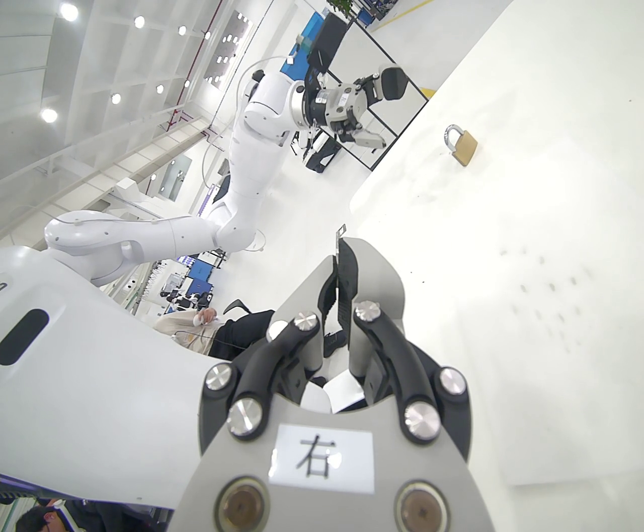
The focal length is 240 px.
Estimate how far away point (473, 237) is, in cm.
31.3
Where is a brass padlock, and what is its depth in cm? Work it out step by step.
Location: (464, 150)
Endpoints: (451, 152), (469, 133)
Span in pixels = √((469 − 451)² + (152 − 133)²) = 26 px
Real span ≈ 4.2 cm
Distance = focal length × real span ÷ span in pixels = 240 × 4.2 ÷ 26 = 38.8 cm
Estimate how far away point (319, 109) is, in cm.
39.3
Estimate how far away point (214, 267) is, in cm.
528.4
